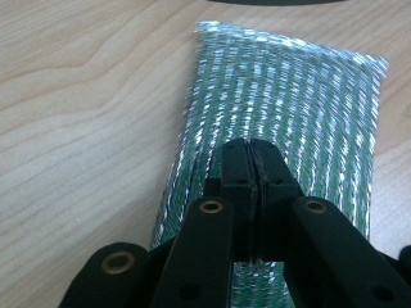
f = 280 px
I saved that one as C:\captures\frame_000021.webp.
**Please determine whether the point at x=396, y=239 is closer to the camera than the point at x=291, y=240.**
no

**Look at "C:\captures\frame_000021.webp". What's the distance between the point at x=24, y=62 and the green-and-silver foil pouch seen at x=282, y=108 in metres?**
0.13

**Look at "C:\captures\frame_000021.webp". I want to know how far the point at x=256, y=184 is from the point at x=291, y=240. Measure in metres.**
0.02

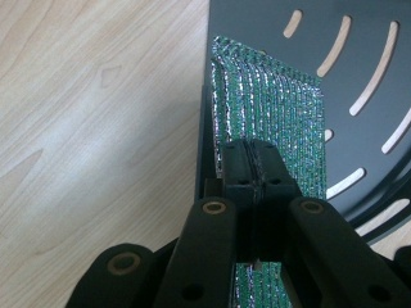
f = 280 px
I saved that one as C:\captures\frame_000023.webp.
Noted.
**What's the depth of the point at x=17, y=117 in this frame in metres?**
0.21

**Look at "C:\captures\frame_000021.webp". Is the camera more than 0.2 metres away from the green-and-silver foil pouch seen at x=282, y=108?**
no

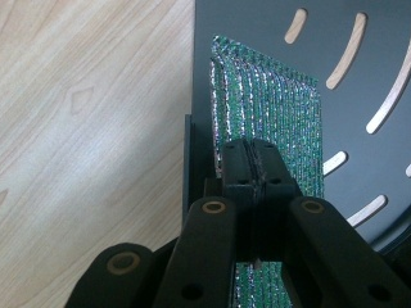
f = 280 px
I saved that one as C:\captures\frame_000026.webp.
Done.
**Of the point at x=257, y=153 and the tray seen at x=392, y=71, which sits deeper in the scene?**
tray seen at x=392, y=71

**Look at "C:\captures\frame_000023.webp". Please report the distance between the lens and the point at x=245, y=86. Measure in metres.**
0.14

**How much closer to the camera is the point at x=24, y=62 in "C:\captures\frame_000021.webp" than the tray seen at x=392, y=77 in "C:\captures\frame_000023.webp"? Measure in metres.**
0.07

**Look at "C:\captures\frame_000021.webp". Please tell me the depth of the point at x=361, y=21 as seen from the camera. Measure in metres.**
0.15

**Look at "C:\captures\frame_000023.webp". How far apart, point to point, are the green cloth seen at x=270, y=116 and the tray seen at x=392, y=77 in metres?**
0.14

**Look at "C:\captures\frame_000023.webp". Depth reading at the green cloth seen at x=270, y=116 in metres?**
0.15

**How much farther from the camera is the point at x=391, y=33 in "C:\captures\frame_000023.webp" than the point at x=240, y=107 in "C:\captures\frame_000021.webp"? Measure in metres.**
0.09

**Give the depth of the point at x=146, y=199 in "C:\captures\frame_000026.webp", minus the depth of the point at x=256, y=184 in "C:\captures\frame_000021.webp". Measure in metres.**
0.10

